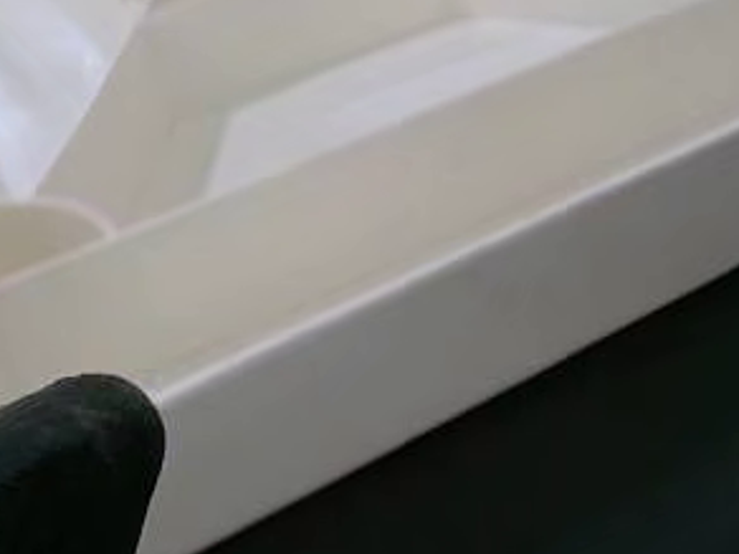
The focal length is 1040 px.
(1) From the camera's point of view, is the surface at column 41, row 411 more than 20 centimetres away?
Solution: No
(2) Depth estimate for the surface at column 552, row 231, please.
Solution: 17.2 centimetres
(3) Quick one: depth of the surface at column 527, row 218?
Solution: 17.0 centimetres
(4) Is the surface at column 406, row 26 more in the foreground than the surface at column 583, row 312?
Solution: No
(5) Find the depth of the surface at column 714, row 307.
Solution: 19.8 centimetres
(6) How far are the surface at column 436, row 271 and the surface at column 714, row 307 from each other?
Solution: 6.6 centimetres
